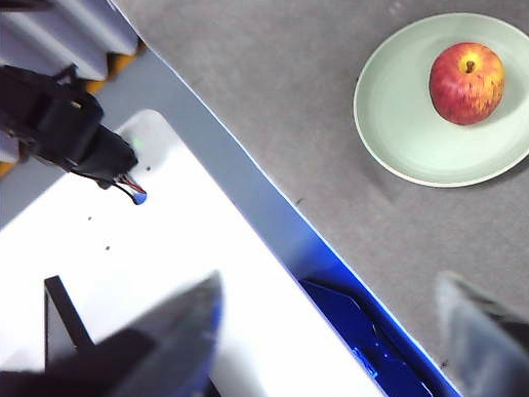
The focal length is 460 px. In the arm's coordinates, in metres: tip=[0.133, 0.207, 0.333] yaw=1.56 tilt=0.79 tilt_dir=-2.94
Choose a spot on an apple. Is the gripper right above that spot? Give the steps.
Apple: pixel (466, 74)
Going straight down, the gripper lands at: (420, 375)
Error right in the picture ≈ 0.075 m
Error up in the picture ≈ 0.242 m
Picture right, in the arm's axes = (cos(yaw), sin(yaw)) = (cos(1.56), sin(1.56)) = (0.011, 1.000)
Picture up, in the arm's axes = (-sin(yaw), cos(yaw)) = (-1.000, 0.011)
Move = error right · picture right + error up · picture up = 0.075 · (0.011, 1.000) + 0.242 · (-1.000, 0.011) = (-0.241, 0.078) m
Goal = tip + move = (0.133, 0.207) + (-0.241, 0.078) = (-0.108, 0.285) m
Length of the move = √((-0.241)² + 0.078²) = 0.253 m
Lined up (within 0.02 m)? 0.253 ≥ 0.02, so no
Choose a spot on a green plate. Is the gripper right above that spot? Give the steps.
Green plate: pixel (431, 151)
Going straight down, the gripper lands at: (420, 375)
Error right in the picture ≈ 0.041 m
Error up in the picture ≈ 0.202 m
Picture right, in the arm's axes = (cos(yaw), sin(yaw)) = (cos(1.56), sin(1.56)) = (0.011, 1.000)
Picture up, in the arm's axes = (-sin(yaw), cos(yaw)) = (-1.000, 0.011)
Move = error right · picture right + error up · picture up = 0.041 · (0.011, 1.000) + 0.202 · (-1.000, 0.011) = (-0.202, 0.043) m
Goal = tip + move = (0.133, 0.207) + (-0.202, 0.043) = (-0.069, 0.250) m
Length of the move = √((-0.202)² + 0.043²) = 0.207 m
Lined up (within 0.02 m)? 0.207 ≥ 0.02, so no
